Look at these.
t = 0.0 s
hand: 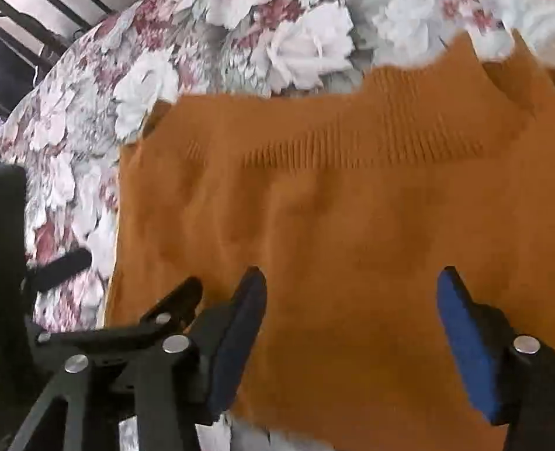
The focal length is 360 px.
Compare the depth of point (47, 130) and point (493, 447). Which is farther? point (47, 130)
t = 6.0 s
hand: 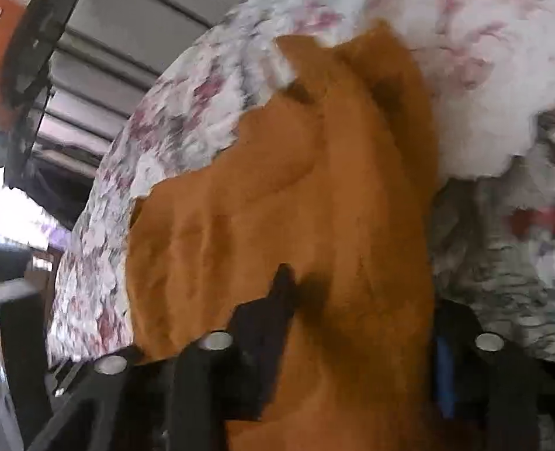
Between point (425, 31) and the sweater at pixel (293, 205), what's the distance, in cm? 10.0
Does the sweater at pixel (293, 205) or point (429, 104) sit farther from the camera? sweater at pixel (293, 205)
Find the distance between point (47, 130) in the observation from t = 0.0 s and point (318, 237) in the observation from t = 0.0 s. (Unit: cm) 43.1
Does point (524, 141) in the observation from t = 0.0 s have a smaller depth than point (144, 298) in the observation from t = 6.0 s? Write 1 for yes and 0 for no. 1
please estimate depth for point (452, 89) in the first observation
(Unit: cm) 15.1
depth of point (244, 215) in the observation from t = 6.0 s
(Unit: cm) 19.6
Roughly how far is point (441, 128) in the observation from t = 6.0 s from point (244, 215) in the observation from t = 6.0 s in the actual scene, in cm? 11.2
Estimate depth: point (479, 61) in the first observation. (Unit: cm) 14.2
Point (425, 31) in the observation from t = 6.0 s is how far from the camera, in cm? 13.2
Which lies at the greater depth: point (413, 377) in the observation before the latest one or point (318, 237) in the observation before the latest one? point (318, 237) in the observation before the latest one
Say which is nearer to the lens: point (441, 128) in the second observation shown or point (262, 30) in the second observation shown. point (441, 128) in the second observation shown
